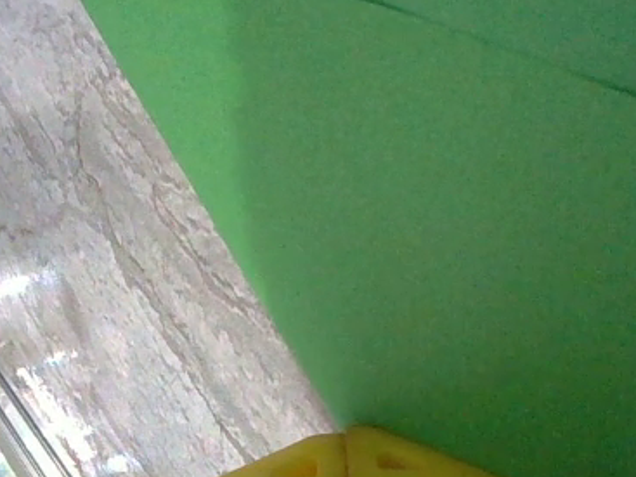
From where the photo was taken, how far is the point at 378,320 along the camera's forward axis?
80mm

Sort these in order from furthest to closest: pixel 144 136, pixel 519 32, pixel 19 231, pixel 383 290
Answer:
pixel 19 231 > pixel 144 136 > pixel 383 290 > pixel 519 32

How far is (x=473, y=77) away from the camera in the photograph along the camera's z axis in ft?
0.19

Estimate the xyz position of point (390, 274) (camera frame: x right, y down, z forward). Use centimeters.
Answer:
(0.8, 0.4, 7.6)

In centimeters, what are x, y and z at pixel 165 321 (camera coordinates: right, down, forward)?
(-2.9, 1.6, 13.2)

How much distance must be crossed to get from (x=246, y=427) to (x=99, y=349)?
0.06 metres

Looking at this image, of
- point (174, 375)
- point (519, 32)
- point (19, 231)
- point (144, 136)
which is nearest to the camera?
point (519, 32)

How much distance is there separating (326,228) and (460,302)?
0.02 m

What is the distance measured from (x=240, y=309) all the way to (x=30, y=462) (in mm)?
218

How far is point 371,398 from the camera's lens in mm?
87

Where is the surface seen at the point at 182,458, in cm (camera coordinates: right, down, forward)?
(-2.9, 4.7, 14.8)

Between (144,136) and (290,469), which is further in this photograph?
(144,136)

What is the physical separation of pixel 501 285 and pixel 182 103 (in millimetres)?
54

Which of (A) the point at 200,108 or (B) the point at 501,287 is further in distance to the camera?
(A) the point at 200,108

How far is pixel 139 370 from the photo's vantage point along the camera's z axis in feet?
0.49

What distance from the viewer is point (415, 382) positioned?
79 millimetres

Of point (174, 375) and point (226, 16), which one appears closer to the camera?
point (226, 16)

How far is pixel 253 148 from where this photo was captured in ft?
0.28

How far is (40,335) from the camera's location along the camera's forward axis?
20.3 centimetres

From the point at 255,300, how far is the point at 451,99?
0.174 feet

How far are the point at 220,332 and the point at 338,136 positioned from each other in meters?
0.05

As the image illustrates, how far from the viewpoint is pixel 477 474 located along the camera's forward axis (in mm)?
77

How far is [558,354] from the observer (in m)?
0.06
